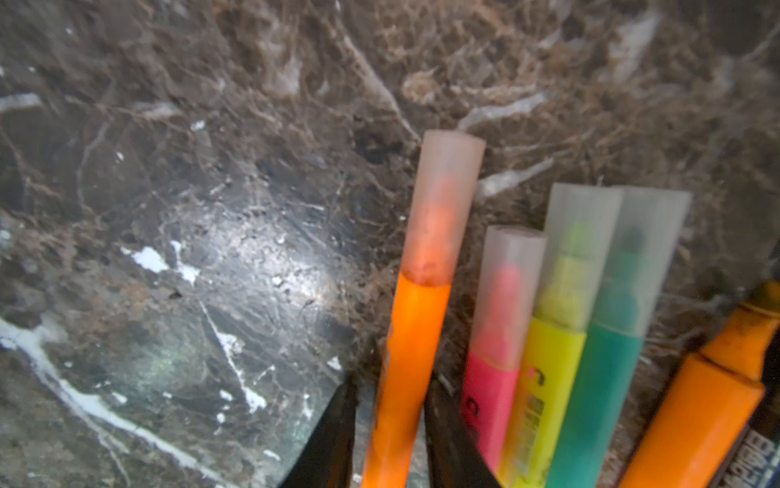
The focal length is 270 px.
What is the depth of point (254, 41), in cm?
7.1
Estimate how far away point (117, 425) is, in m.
0.107
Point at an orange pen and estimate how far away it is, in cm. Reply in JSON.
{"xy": [443, 209], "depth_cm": 6.9}
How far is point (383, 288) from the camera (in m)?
0.087
